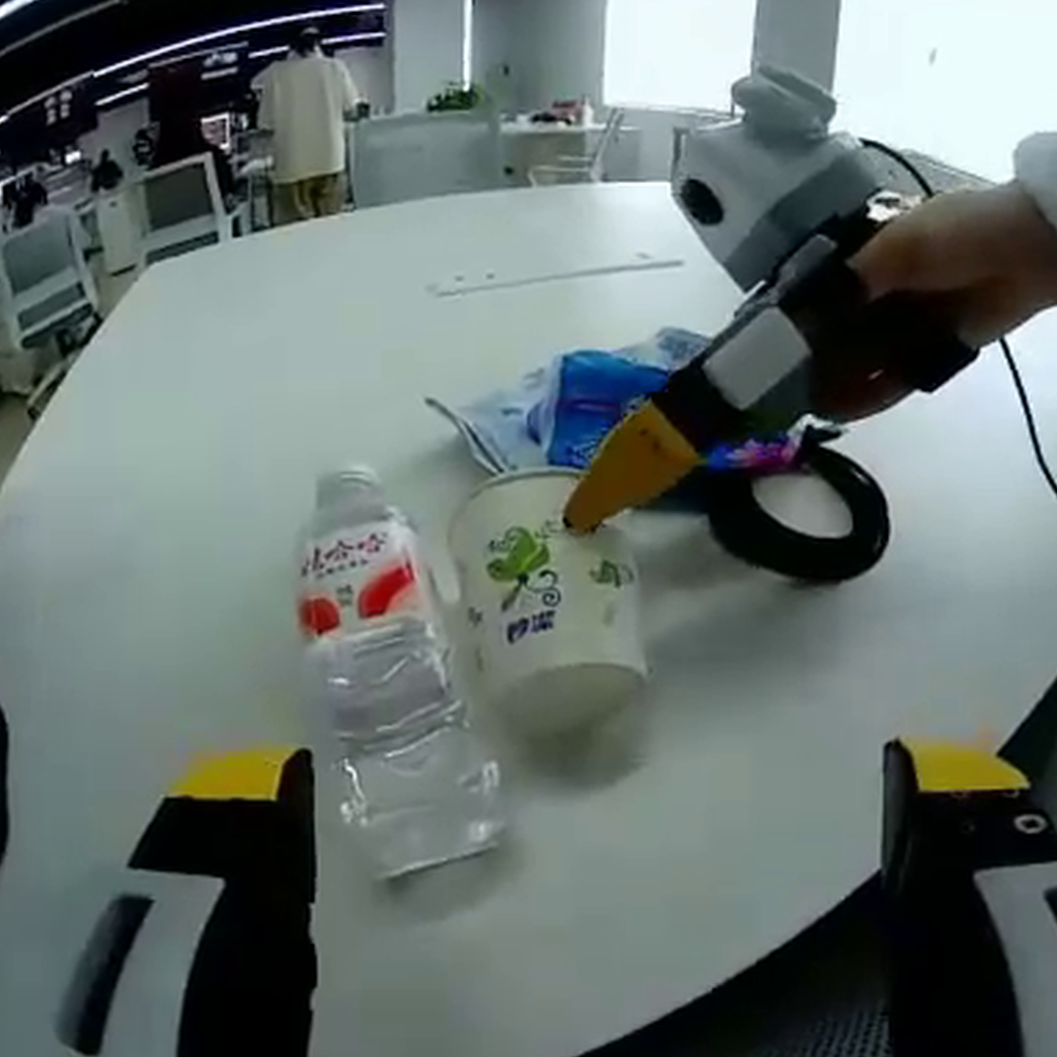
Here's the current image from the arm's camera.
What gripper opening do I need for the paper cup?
approx. 6 cm
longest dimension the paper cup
approx. 9 cm
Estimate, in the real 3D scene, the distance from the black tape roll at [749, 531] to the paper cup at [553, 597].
approx. 13 cm
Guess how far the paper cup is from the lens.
approx. 18 cm
